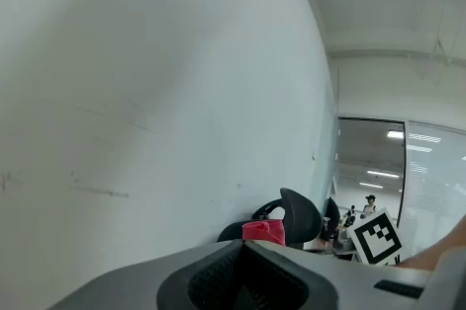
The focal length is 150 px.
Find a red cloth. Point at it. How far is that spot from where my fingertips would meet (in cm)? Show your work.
Where the fingertips would meet: pixel (251, 235), depth ≈ 11.0 cm
Red cloth: pixel (258, 230), depth ≈ 22.6 cm
Ahead = object depth − fingertip depth = 22.6 − 11.0 = 11.6 cm
Right of the fingertips ≈ 2.0 cm
Down from the fingertips ≈ 4.7 cm
Straight-line distance = √(ahead² + right² + down²) = √(11.6² + 2.0² + 4.7²) = 12.7 cm
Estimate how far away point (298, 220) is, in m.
0.466
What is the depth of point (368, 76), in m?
1.657
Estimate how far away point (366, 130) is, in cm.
313.8
